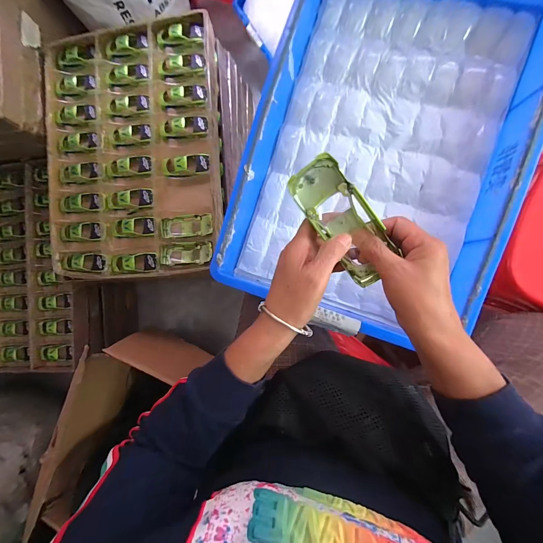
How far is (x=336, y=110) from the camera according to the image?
463mm

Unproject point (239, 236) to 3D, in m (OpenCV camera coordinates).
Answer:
(-0.055, -0.061, 0.487)

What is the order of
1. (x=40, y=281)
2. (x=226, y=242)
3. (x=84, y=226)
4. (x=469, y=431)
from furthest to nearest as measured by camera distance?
(x=40, y=281), (x=84, y=226), (x=226, y=242), (x=469, y=431)

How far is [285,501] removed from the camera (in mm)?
215

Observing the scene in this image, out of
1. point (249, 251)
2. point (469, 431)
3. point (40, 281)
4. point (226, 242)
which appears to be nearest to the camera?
point (469, 431)

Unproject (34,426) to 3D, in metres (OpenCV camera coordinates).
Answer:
(-0.713, 0.464, 0.831)

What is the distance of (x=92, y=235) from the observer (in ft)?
2.414

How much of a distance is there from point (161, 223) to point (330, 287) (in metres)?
0.463

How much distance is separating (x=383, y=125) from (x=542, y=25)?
0.259m

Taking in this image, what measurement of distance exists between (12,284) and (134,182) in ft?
1.782

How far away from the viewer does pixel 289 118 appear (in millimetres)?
476

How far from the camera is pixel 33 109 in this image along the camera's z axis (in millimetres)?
721

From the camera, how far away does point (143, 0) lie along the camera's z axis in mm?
782

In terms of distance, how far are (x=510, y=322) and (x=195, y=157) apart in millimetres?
720

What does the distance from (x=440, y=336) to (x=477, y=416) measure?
7.9 cm

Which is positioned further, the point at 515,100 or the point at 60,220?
the point at 60,220

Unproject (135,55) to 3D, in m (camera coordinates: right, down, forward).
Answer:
(-0.349, -0.557, 0.723)

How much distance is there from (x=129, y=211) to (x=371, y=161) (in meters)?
0.594

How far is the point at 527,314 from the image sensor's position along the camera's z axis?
45.9 cm

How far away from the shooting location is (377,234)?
29.1 cm

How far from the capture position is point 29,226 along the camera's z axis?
0.846 meters

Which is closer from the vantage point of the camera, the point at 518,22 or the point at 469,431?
the point at 469,431

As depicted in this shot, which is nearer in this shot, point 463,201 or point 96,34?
point 463,201
